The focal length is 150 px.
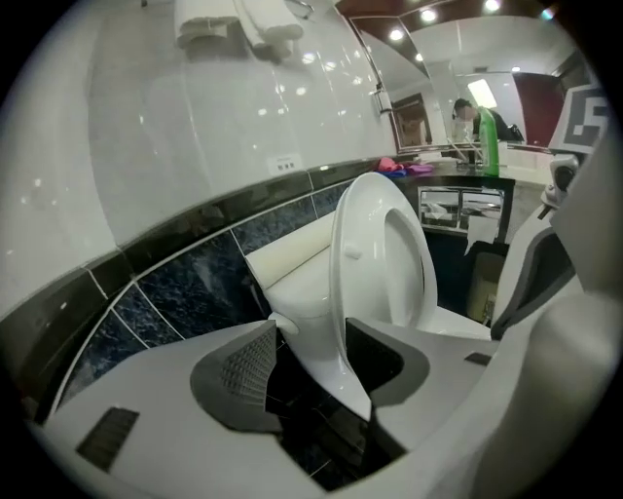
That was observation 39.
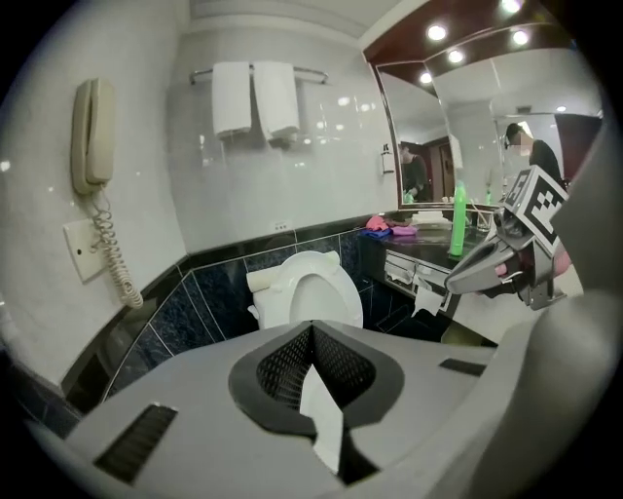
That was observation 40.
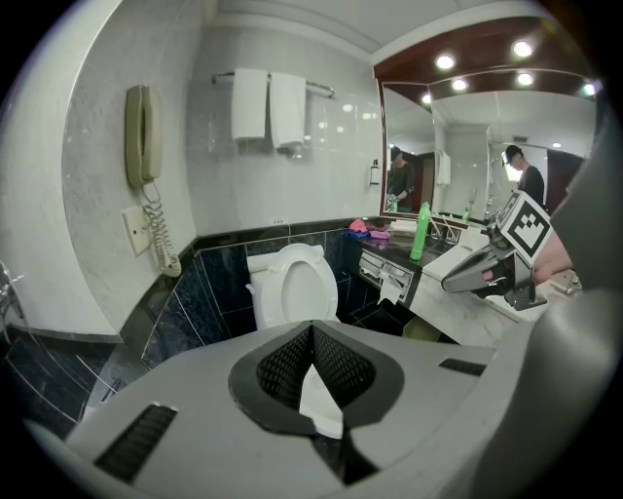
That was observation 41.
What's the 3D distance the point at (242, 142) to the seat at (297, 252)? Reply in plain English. The distance of the point at (242, 142) from the seat at (297, 252) is about 54.6 centimeters.
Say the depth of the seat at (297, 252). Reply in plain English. The seat at (297, 252) is at a depth of 59.3 centimeters.
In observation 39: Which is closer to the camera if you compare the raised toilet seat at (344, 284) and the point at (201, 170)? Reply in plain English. Of the raised toilet seat at (344, 284) and the point at (201, 170), the one in front from the camera's view is the raised toilet seat at (344, 284).
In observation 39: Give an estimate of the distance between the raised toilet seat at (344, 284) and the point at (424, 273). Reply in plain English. Taking depth into account, the raised toilet seat at (344, 284) and the point at (424, 273) are 29.0 centimeters apart.
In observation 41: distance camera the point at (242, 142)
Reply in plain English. Along the camera's viewing axis, the point at (242, 142) is 53.4 centimeters out.
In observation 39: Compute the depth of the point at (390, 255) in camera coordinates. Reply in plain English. The distance from the camera to the point at (390, 255) is 26.0 centimeters.
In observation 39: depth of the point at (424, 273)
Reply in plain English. Seen from the camera, the point at (424, 273) lies at a depth of 31.1 centimeters.
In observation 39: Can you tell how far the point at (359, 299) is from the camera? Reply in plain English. The depth at the point at (359, 299) is 16.6 centimeters.
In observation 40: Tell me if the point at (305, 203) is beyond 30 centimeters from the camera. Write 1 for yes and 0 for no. 1
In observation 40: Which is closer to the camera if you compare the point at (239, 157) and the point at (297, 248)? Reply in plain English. Between the point at (239, 157) and the point at (297, 248), the lens is nearest to the point at (239, 157).
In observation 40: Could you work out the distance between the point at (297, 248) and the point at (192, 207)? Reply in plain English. The point at (297, 248) and the point at (192, 207) are 46.0 centimeters apart.
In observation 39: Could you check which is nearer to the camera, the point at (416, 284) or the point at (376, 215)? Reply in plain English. Weighing the point at (416, 284) against the point at (376, 215) for camera distance, the nearer is the point at (376, 215).
